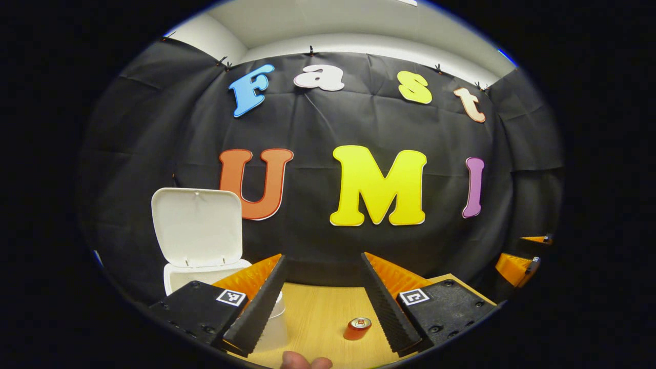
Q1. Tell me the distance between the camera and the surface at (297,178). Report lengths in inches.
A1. 20.7

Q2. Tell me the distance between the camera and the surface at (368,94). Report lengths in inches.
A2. 21.8

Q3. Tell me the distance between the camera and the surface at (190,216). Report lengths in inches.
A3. 8.3

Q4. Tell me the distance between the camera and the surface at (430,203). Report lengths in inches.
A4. 19.7

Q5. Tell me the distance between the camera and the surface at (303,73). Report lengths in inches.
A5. 22.5

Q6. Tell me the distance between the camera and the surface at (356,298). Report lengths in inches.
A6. 19.4

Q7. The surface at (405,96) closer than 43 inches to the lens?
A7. yes

